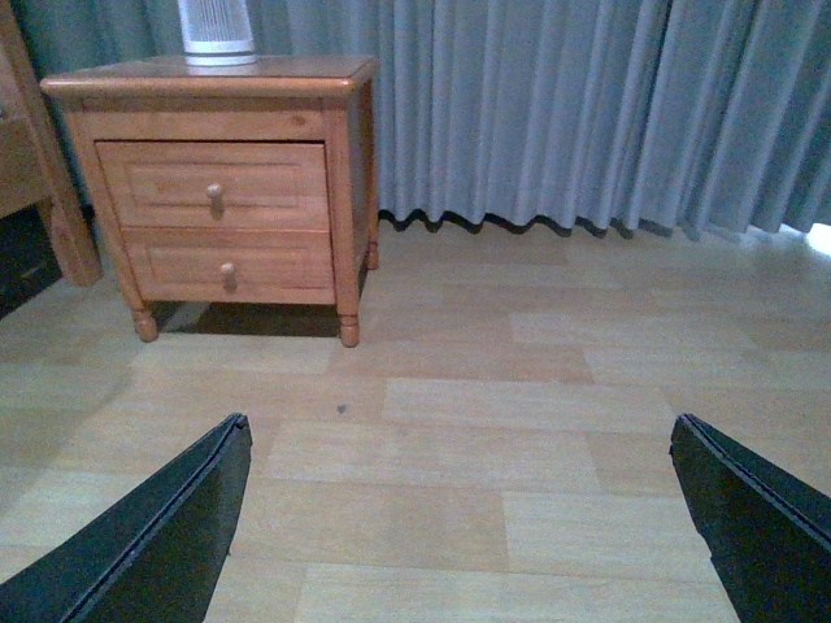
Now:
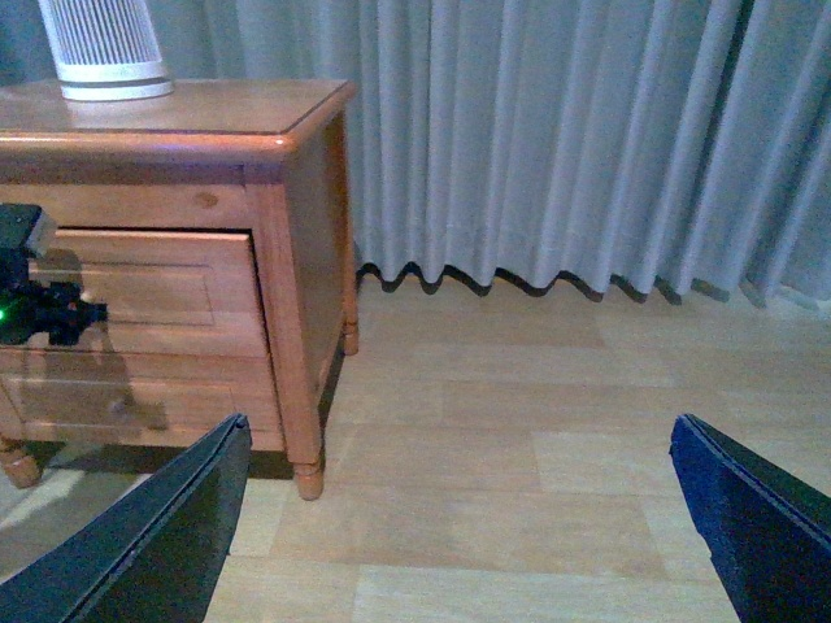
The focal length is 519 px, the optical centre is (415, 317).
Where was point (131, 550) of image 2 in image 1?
on the gripper
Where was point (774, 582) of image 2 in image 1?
on the gripper
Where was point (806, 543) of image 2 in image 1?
on the gripper
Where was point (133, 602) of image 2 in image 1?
on the gripper
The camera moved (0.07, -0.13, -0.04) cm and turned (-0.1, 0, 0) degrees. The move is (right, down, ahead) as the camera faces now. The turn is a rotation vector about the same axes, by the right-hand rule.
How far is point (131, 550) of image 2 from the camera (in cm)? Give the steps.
Same point in image 1: it moves with the camera, so can't triangulate
Depth by eye ≈ 6.6 cm
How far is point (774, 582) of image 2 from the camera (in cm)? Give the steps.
Same point in image 1: it moves with the camera, so can't triangulate
Depth by eye ≈ 7.7 cm
